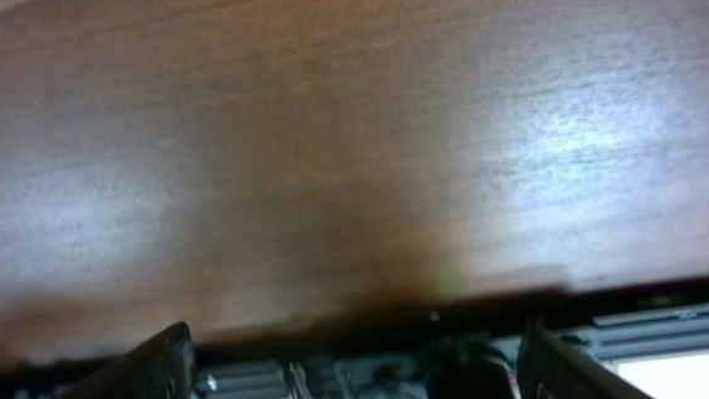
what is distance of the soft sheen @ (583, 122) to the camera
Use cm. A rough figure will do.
roughly 22 centimetres

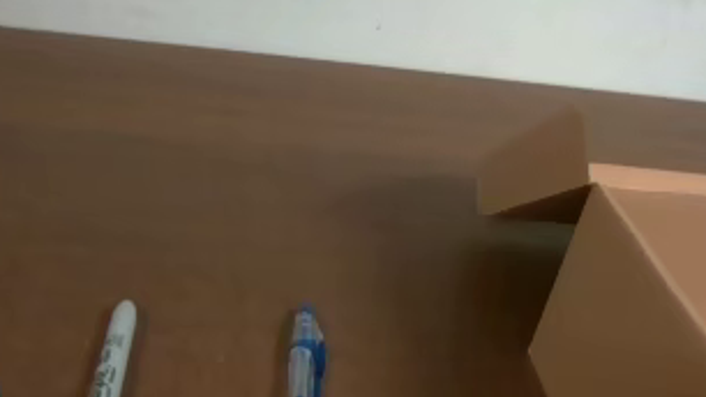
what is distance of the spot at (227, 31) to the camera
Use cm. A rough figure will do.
roughly 61 centimetres

